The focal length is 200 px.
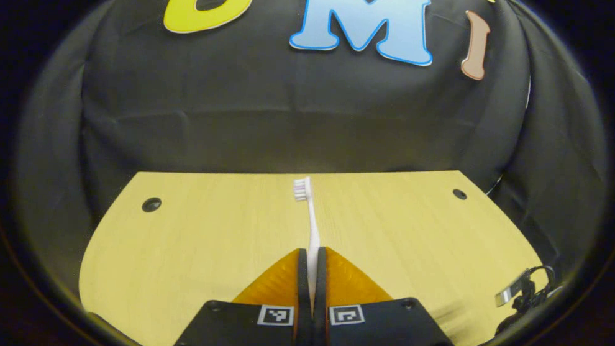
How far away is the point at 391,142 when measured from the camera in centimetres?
57.4

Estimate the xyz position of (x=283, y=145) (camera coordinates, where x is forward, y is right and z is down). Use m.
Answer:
(0.551, -0.068, -0.090)

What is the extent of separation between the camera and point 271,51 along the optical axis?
40.0 cm

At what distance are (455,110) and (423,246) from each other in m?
0.540

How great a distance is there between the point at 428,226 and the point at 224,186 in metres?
0.511

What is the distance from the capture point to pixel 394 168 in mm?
630

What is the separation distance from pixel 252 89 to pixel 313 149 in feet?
0.847

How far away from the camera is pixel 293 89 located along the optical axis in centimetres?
46.8

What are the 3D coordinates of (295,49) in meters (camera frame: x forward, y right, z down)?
(0.404, -0.030, -0.351)

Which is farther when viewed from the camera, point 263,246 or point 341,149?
point 341,149

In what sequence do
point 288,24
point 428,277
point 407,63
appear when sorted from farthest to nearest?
point 407,63 → point 288,24 → point 428,277

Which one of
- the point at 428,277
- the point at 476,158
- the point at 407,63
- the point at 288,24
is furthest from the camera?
the point at 476,158

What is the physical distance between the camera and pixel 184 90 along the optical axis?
42.2 centimetres

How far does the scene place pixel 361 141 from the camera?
22.33 inches

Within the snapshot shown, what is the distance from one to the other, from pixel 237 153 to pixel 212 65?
0.973ft

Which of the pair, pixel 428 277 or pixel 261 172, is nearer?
pixel 428 277

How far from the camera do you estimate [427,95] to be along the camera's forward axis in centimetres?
48.9

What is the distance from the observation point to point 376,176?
0.561 metres

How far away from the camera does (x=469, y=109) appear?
519mm

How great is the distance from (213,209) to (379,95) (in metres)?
0.538

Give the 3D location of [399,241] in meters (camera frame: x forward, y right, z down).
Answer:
(0.352, 0.187, 0.160)

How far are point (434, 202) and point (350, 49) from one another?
52.2 cm

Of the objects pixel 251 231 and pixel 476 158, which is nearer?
pixel 251 231
